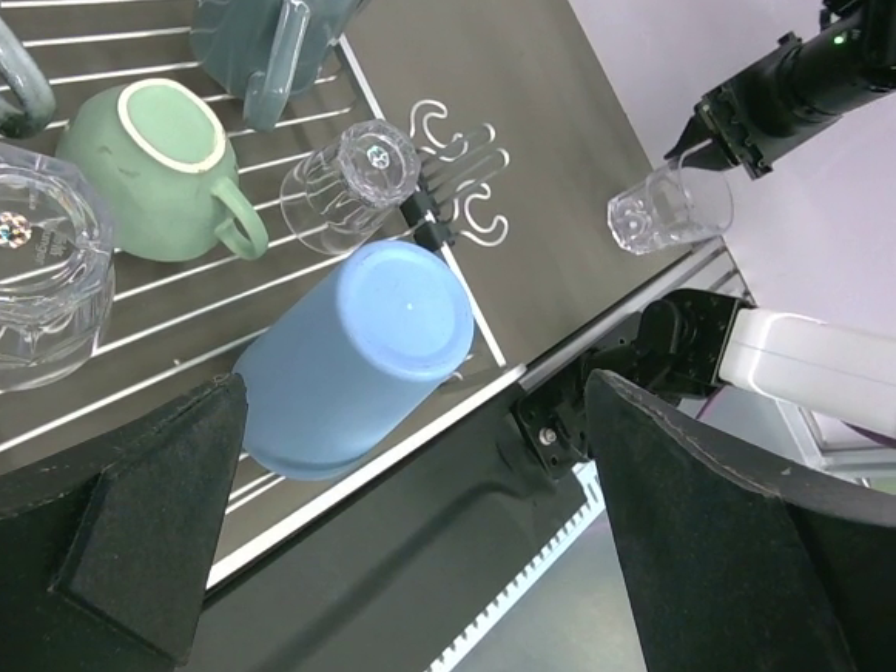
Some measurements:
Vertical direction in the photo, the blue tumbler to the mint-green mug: up.
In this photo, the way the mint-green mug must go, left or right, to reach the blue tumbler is right.
